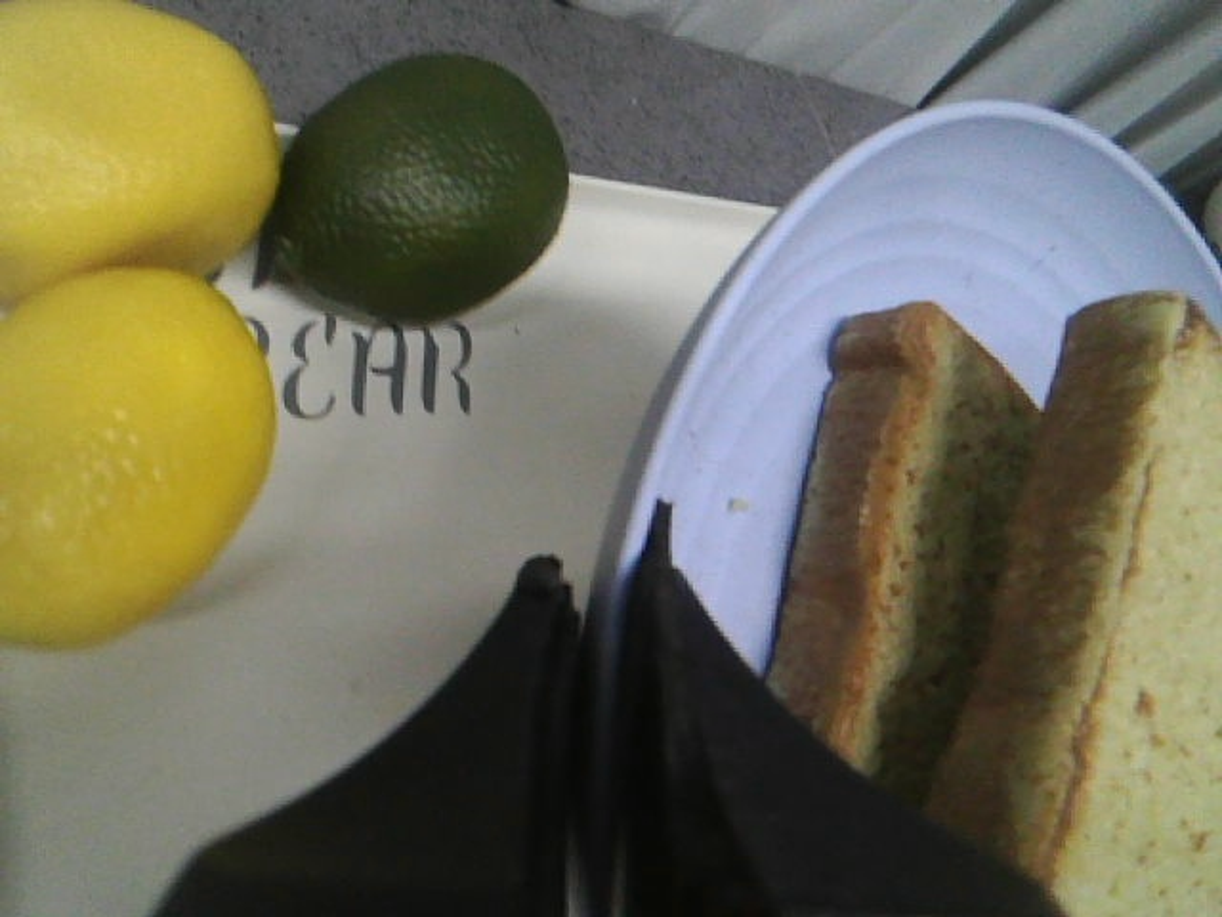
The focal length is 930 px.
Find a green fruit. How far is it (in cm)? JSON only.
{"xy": [422, 195], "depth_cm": 24.1}
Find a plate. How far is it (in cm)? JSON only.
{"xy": [451, 453], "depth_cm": 27.9}
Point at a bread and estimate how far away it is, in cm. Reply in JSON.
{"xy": [1079, 768], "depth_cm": 14.5}
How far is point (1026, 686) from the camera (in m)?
0.157
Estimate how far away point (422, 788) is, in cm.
6.8
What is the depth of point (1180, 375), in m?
0.168
